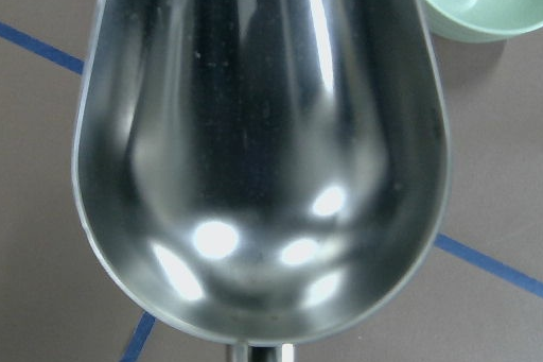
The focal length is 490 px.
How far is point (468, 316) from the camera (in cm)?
34.4
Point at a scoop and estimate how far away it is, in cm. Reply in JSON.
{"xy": [260, 151], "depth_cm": 16.7}
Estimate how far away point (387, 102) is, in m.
0.170
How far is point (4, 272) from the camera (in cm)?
32.2
